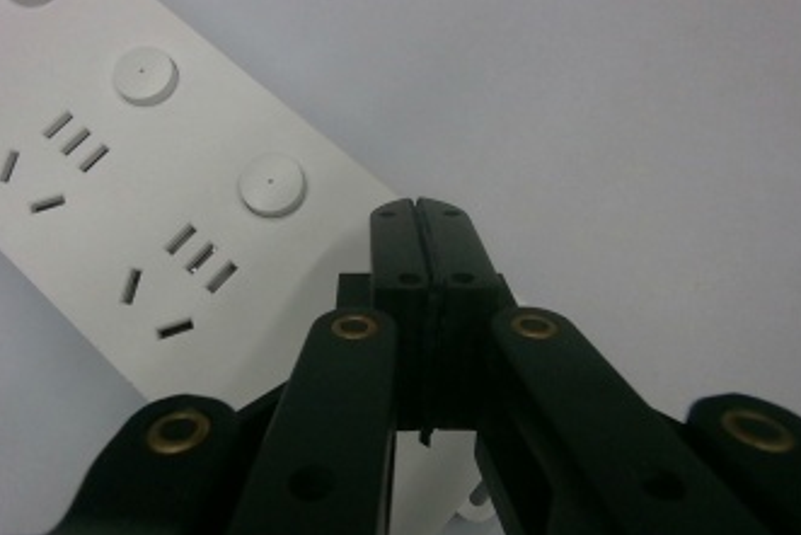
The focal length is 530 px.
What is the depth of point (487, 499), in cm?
12.5
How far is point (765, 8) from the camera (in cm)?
16.4
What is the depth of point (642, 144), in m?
0.15
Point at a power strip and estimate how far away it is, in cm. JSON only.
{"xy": [168, 202], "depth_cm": 11.7}
